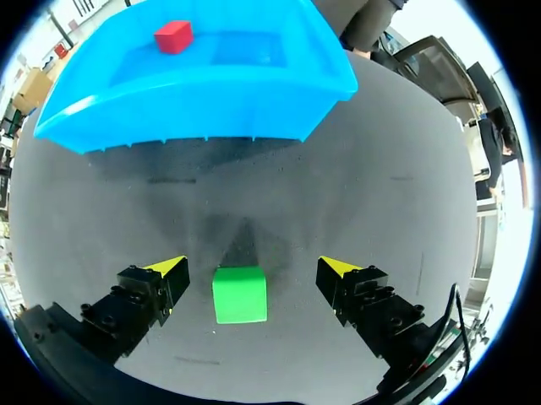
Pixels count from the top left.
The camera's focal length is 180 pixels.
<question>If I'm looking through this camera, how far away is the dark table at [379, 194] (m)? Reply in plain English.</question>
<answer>Around 0.13 m.</answer>
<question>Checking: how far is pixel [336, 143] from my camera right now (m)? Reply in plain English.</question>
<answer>I'd estimate 0.13 m.</answer>
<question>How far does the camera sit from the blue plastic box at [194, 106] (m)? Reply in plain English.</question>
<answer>Roughly 0.08 m.</answer>
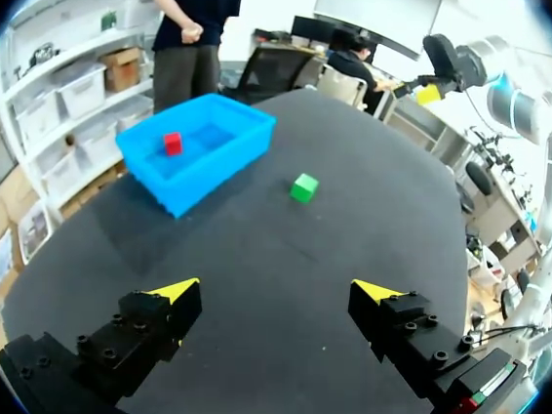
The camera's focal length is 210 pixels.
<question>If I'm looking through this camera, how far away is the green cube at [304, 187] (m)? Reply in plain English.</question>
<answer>Around 0.30 m.</answer>
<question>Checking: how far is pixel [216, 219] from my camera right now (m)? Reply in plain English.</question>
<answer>I'd estimate 0.27 m.</answer>
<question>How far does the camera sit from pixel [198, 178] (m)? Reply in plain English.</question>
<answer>Roughly 0.25 m.</answer>
